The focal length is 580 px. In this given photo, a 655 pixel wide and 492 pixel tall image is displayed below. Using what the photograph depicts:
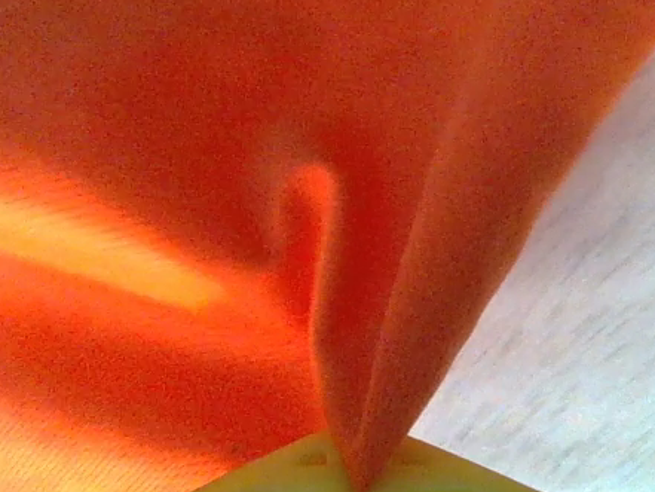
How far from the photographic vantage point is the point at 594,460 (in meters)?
0.196

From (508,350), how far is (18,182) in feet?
0.595

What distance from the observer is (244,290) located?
0.651ft

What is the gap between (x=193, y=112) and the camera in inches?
8.25

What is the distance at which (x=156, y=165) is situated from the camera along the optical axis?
8.03 inches

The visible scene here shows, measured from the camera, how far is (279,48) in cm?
21.0

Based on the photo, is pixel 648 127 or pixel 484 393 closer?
pixel 648 127

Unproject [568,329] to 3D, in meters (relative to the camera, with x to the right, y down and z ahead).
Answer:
(0.084, 0.029, 0.199)

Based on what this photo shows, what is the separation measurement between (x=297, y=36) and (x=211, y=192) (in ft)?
0.211

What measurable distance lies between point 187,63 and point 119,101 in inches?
1.11

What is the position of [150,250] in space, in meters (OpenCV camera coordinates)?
(-0.060, 0.001, 0.199)

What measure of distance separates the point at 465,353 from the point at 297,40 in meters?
0.129

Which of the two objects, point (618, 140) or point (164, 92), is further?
point (164, 92)

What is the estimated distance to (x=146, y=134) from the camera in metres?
0.207

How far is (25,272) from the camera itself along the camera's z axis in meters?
0.213

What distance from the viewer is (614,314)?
193mm

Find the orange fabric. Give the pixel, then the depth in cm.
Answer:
[248, 134], 20.6 cm
